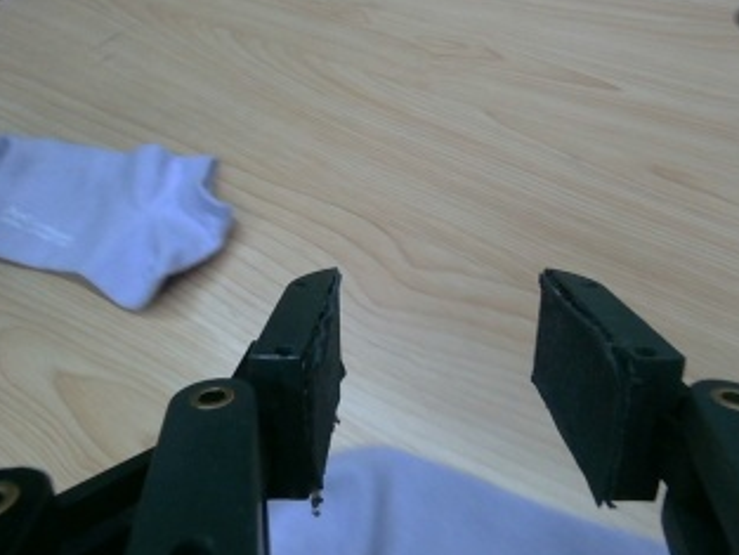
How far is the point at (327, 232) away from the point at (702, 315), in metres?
0.163 metres
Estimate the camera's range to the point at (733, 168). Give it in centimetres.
23.3 centimetres
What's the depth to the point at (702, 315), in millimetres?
194 millimetres
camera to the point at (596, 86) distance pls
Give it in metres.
0.280 metres
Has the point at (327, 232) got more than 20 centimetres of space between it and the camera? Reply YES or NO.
YES
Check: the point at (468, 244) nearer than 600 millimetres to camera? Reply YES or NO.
YES
